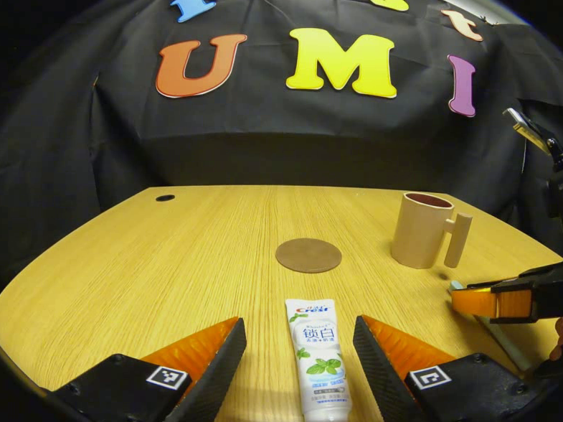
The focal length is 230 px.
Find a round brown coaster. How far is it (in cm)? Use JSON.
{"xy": [308, 254], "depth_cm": 31.9}
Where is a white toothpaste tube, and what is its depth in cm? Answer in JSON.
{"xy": [318, 364], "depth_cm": 13.9}
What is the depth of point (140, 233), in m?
0.34
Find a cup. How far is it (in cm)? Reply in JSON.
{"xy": [424, 229], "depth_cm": 26.3}
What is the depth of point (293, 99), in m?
0.56
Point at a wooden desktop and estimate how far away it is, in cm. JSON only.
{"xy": [148, 275], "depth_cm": 24.2}
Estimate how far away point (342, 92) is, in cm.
56.8
